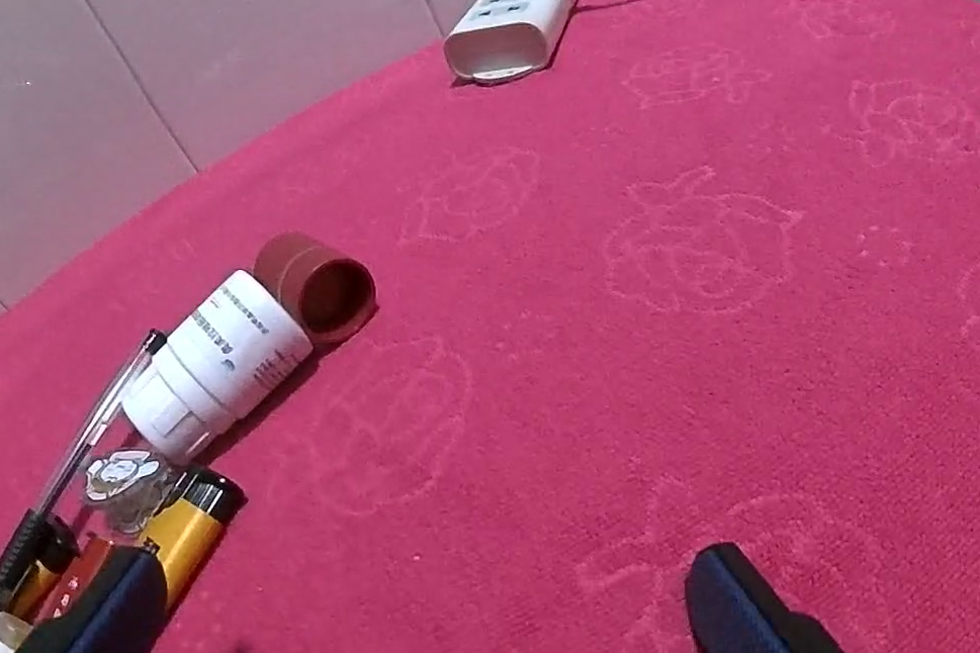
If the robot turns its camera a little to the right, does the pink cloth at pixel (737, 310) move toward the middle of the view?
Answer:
yes
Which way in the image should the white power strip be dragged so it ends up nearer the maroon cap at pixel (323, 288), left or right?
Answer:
left
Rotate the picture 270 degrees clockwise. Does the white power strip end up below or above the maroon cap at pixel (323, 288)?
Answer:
above
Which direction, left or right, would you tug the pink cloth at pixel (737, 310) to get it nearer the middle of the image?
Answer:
left
